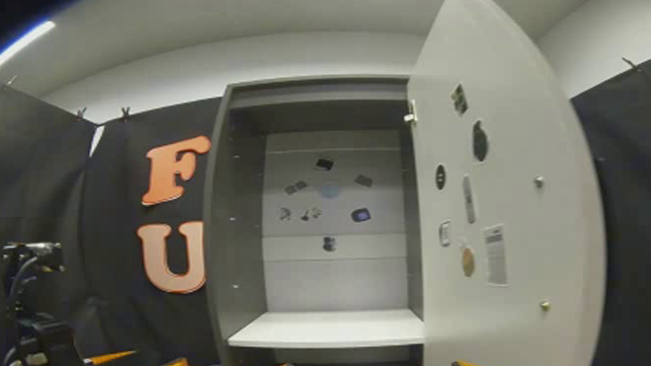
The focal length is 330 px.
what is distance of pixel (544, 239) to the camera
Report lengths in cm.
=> 16.3
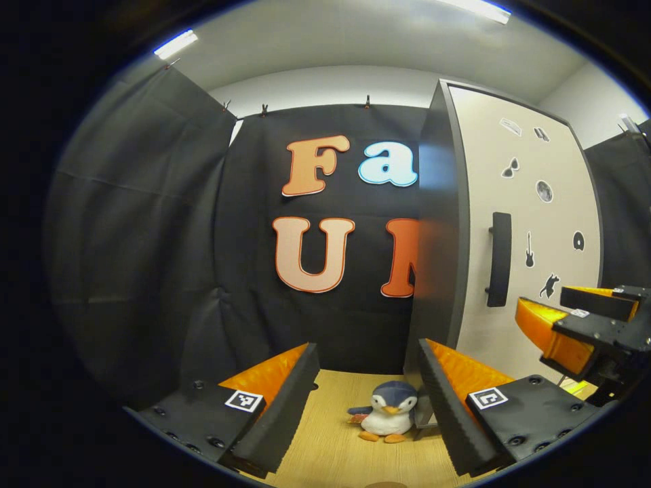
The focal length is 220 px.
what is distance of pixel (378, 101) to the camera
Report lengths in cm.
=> 87.5
